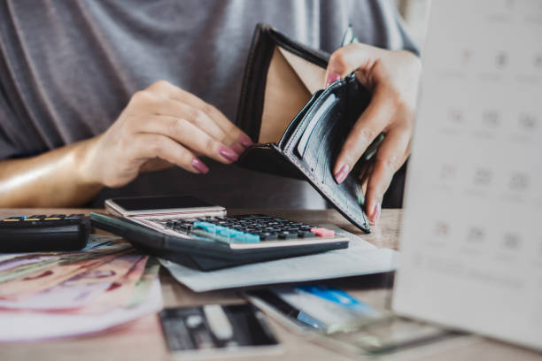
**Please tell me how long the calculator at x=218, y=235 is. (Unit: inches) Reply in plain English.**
Looks like 7.4 inches.

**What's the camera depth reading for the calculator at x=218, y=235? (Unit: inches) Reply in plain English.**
That's 16.6 inches.

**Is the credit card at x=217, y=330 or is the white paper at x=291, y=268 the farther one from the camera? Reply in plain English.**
The white paper lies farther out.

